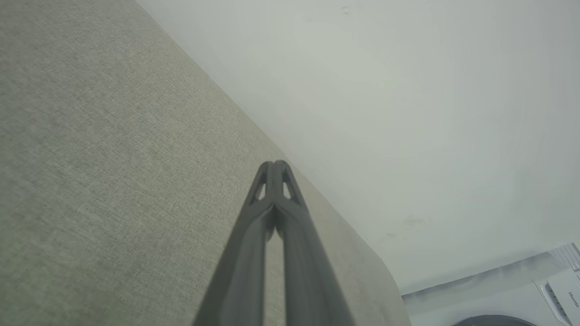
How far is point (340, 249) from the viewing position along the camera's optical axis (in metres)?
0.421

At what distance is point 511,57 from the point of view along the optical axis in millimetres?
508

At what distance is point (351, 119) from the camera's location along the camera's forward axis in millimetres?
614

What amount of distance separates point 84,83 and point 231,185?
16.1cm

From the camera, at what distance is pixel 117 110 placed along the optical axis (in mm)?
198

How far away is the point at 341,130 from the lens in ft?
2.082

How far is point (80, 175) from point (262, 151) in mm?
242

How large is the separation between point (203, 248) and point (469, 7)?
63.8 centimetres

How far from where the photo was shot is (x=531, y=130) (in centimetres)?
62.2

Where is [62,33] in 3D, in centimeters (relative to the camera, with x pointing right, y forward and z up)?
(-19.9, 18.8, 11.3)

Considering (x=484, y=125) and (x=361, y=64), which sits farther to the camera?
(x=484, y=125)

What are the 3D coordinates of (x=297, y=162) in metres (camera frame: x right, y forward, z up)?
(0.024, 0.701, 0.003)

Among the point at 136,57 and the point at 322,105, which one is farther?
the point at 322,105

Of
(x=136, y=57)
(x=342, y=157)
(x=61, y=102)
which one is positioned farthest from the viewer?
(x=342, y=157)

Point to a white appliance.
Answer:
(566, 293)

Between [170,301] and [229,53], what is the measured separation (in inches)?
19.73

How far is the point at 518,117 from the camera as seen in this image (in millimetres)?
599

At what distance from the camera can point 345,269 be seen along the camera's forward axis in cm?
39.6
